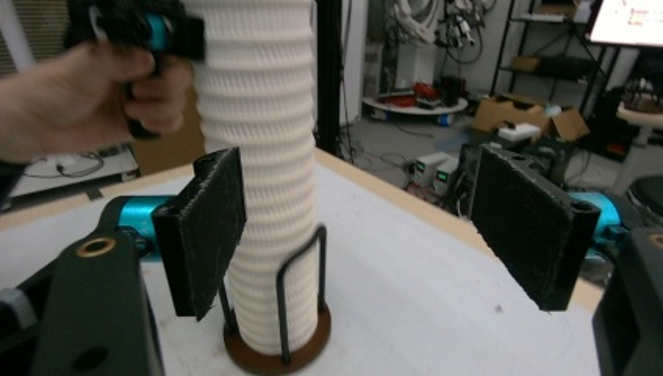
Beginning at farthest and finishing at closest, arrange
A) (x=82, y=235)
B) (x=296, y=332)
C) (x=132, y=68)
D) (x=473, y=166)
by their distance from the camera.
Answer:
(x=473, y=166) → (x=82, y=235) → (x=296, y=332) → (x=132, y=68)

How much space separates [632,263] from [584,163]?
2736mm

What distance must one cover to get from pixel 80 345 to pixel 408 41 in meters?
3.199

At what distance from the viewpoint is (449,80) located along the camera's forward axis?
3199mm

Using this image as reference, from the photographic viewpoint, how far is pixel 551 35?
2764mm

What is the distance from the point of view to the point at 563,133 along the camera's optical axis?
2.181 meters

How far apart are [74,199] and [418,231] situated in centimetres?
56.5

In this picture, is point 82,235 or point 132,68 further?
point 82,235

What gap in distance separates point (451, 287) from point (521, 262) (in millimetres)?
339

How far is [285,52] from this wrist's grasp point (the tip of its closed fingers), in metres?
0.127

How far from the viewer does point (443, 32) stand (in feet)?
9.400

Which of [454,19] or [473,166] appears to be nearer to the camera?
[473,166]

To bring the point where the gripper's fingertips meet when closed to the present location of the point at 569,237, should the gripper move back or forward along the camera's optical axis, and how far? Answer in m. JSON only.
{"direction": "back", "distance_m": 0.043}

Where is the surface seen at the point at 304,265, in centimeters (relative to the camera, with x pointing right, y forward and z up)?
(-2.2, 27.7, -6.3)

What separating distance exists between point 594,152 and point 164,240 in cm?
308.5

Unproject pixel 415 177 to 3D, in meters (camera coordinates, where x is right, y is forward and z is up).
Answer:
(0.484, 1.970, 0.057)

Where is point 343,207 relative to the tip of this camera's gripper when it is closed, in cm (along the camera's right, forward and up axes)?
(1.0, 44.0, -2.6)

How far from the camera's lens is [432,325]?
351 millimetres

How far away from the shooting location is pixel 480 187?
109 mm

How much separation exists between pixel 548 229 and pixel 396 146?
2.519 metres

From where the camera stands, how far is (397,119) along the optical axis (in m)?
3.093

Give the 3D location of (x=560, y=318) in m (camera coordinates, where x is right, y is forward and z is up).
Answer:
(0.244, 0.359, -0.140)

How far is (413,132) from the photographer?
2.817 meters

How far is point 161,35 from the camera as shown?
18.1cm

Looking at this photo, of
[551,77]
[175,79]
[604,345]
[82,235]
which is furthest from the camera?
[551,77]

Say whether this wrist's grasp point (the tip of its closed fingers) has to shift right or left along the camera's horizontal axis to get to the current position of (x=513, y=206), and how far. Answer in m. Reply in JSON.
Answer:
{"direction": "right", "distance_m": 0.040}
